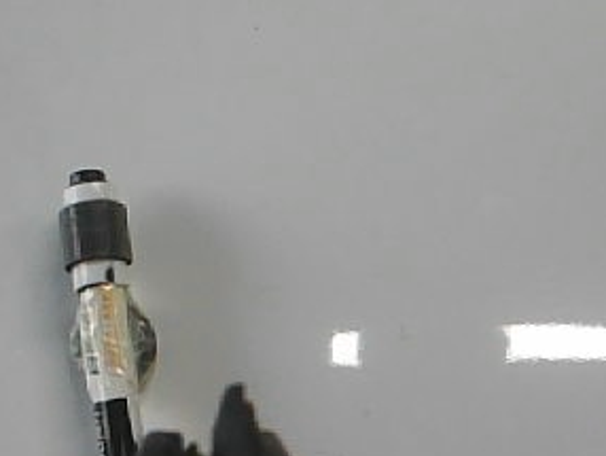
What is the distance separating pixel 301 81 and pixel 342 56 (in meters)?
0.018

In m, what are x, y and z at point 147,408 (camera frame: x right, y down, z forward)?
(-0.055, 0.064, 0.363)

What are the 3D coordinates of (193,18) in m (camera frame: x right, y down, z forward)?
(-0.043, -0.081, 0.406)

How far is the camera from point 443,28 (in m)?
0.404

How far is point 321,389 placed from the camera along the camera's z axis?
364mm

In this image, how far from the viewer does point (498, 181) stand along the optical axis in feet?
1.268

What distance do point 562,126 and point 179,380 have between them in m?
0.168

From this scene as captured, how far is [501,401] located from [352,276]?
0.219 feet

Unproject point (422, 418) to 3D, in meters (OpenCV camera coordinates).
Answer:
(0.041, 0.066, 0.361)

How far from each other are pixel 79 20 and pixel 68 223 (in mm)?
92

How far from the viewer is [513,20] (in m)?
0.405

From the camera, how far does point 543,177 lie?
1.269 ft

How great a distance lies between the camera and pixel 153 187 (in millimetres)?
386

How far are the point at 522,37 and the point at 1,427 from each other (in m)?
0.240

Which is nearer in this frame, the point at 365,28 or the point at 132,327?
the point at 132,327

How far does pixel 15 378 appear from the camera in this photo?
0.365 metres

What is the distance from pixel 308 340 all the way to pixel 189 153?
0.084 m

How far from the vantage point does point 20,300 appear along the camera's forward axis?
1.230 ft

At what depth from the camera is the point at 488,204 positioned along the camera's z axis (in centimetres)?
38.4
